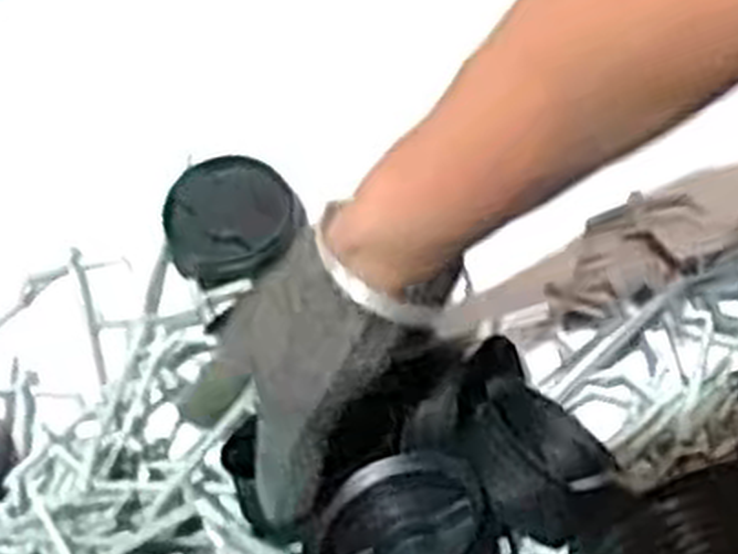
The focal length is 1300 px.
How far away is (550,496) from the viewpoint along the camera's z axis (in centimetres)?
53.5

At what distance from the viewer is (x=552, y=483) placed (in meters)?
0.540

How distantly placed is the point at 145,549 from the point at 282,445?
116 millimetres

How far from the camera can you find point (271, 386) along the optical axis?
1.581 ft

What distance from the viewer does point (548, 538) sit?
52.5 cm

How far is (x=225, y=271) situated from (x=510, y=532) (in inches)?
9.53

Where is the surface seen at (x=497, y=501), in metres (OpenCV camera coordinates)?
(0.054, 0.094, 0.535)

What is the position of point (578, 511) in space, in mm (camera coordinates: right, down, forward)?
(87, 97, 530)

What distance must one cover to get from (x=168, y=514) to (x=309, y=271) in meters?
0.168

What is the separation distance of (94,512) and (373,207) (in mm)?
208

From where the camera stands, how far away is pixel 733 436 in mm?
571

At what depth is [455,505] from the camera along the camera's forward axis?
0.529 meters

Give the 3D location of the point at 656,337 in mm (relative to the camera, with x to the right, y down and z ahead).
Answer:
(145, 30, 645)

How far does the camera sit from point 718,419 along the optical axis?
573 millimetres

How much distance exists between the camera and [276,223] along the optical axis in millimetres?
703

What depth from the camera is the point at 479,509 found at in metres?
0.523

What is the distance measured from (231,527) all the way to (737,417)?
0.232 m
